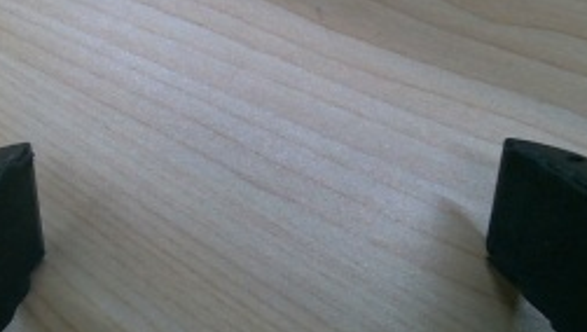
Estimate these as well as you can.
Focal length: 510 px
lens-to-point column 64, row 83 distance: 10.7 cm
lens-to-point column 466, row 246 distance: 10.5 cm
lens-to-point column 295, row 75 distance: 11.6 cm
lens-to-point column 384, row 281 distance: 10.0 cm
lens-to-point column 78, row 90 distance: 10.7 cm
lens-to-point column 10, row 211 distance: 6.6 cm
